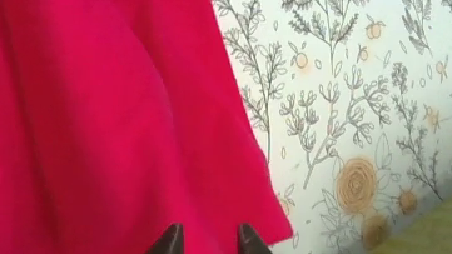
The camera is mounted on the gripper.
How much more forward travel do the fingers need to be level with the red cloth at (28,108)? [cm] 8.4 centimeters.
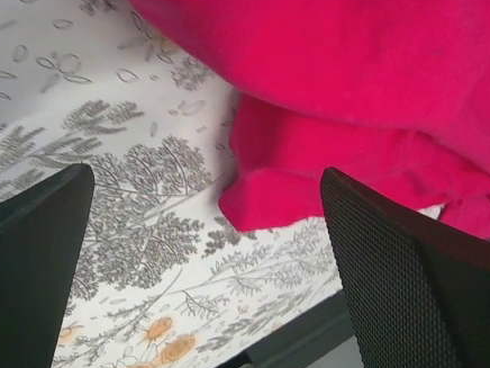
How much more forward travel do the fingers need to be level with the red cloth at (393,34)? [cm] 5.9 centimeters.
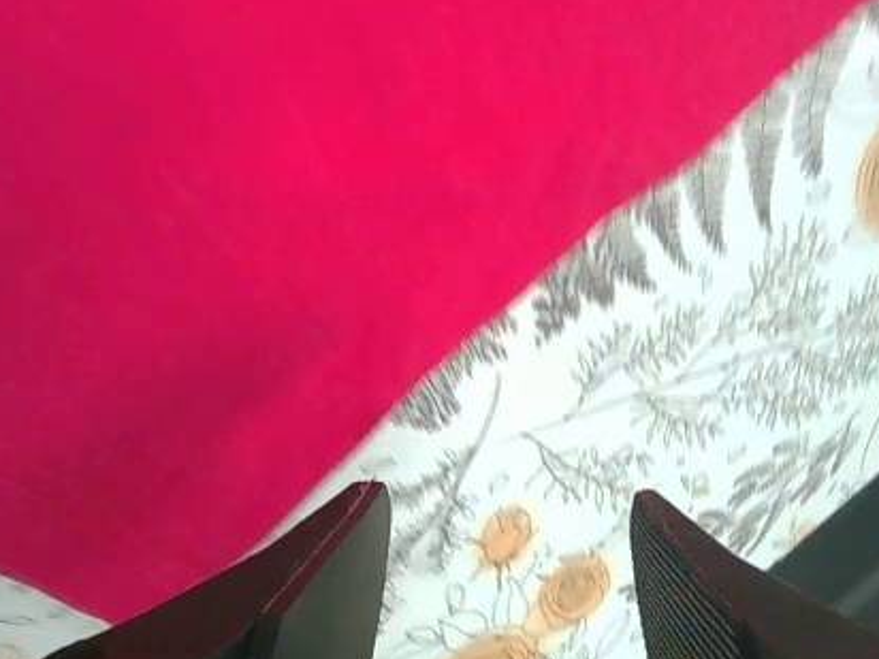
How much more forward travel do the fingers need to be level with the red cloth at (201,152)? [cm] 7.0 centimeters.
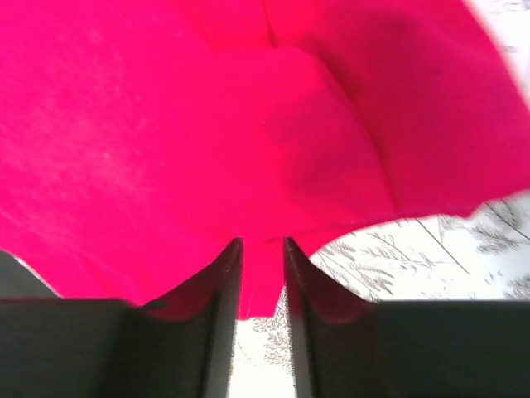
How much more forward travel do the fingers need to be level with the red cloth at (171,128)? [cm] 7.5 centimeters.
